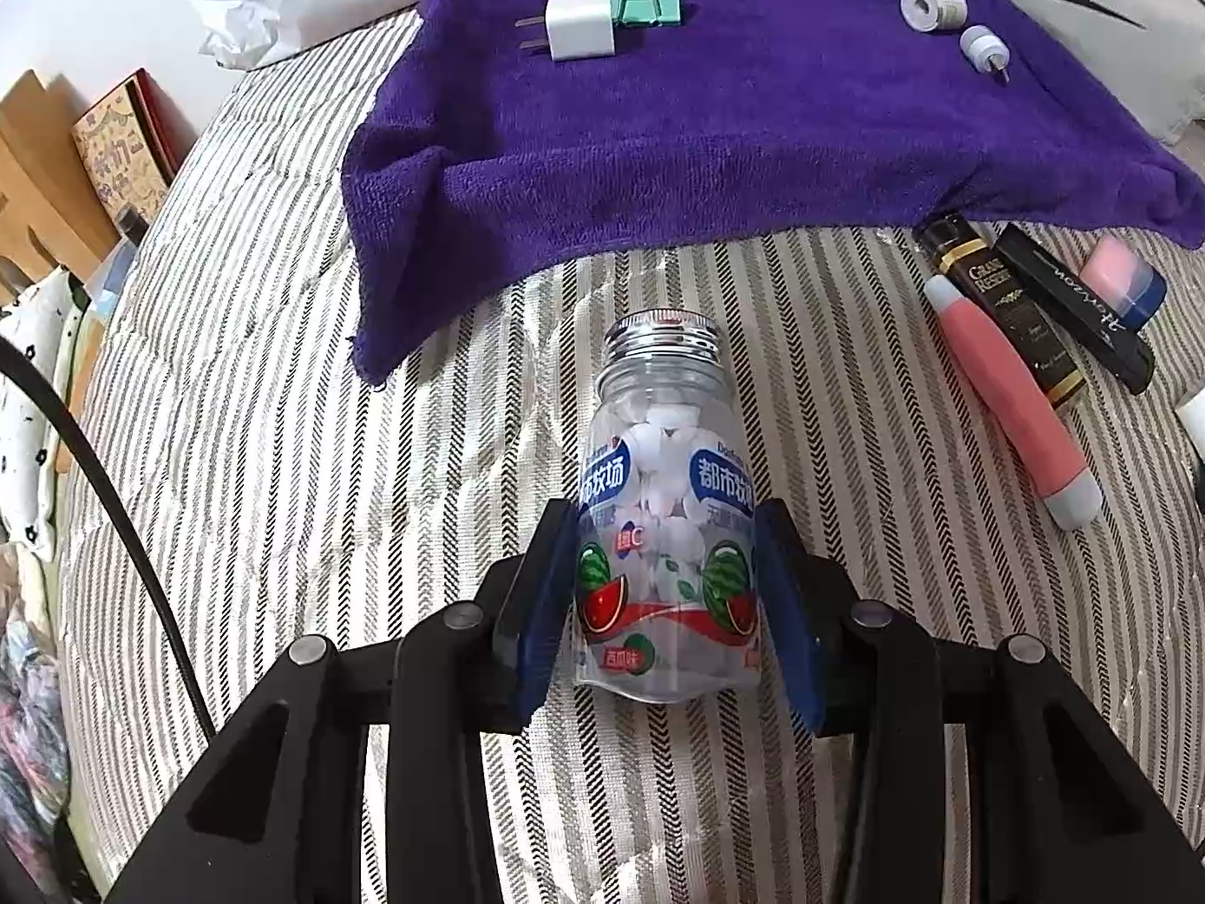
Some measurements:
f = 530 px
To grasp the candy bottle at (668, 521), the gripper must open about 3.4 cm.
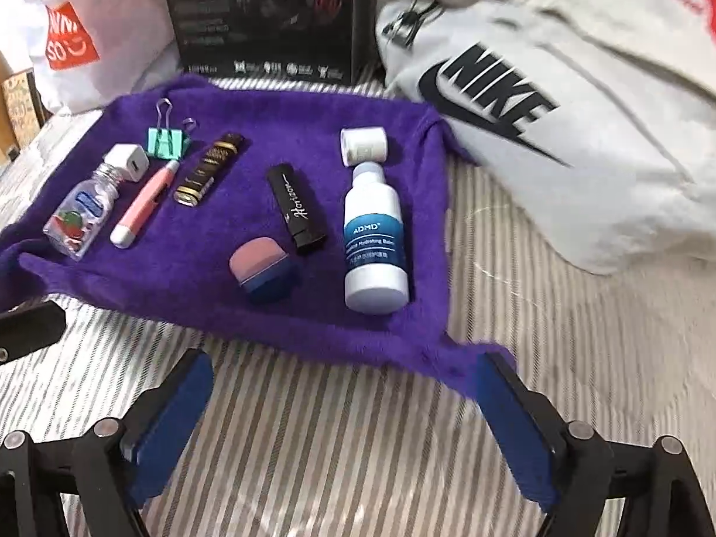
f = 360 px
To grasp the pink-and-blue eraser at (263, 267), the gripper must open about 4.2 cm.
